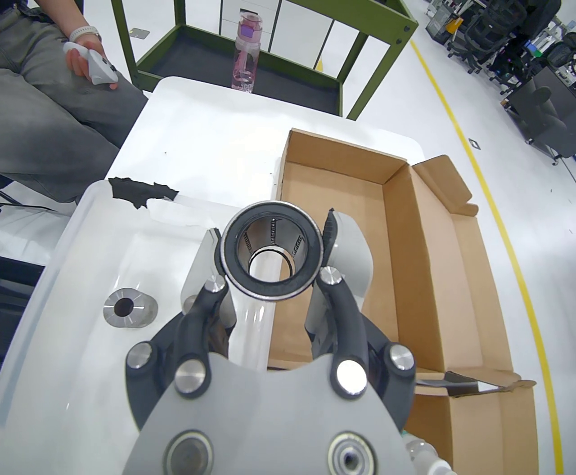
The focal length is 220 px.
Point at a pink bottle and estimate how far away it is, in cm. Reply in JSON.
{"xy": [246, 53], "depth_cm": 62.9}
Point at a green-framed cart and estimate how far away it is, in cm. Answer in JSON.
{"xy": [189, 51], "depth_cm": 77.4}
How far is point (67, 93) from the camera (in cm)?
41.7
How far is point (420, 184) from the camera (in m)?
0.370
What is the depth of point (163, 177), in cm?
33.6
